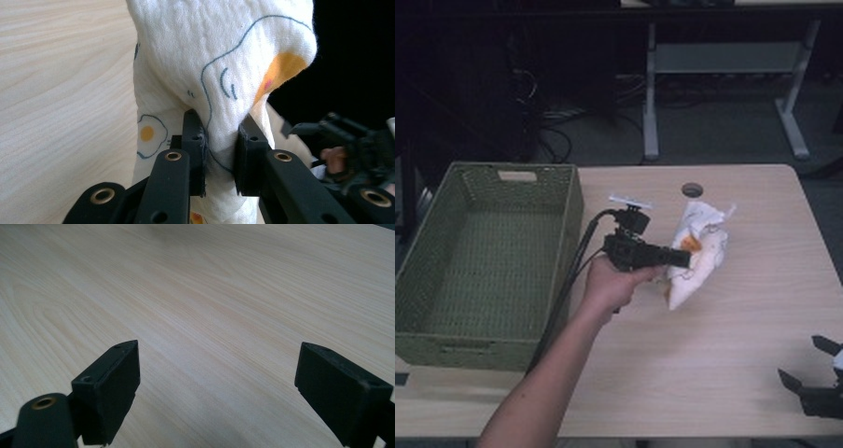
### Which is closer to where the photo was taken from, the cloth at pixel column 219, row 70 or the spot at pixel column 43, row 15?
cloth at pixel column 219, row 70

### How far away does the spot at pixel column 140, row 85 sit from the point where this was shot in inches? Digits only.
4.3

### When you look at this picture and think about how far things are from the camera, which would you say is nearer, the spot at pixel column 254, row 110 or the spot at pixel column 60, row 71?
spot at pixel column 254, row 110

### Estimate the real-world distance between the spot at pixel column 224, row 51 and the cloth at pixel column 219, row 70. I need it in inches. Digits only.
0.3

### the spot at pixel column 224, row 51 vs the spot at pixel column 94, row 103, which is further away
spot at pixel column 94, row 103

### I'd like the distance from the camera to the spot at pixel column 221, row 207. I need it in inches. Digits only.
3.9

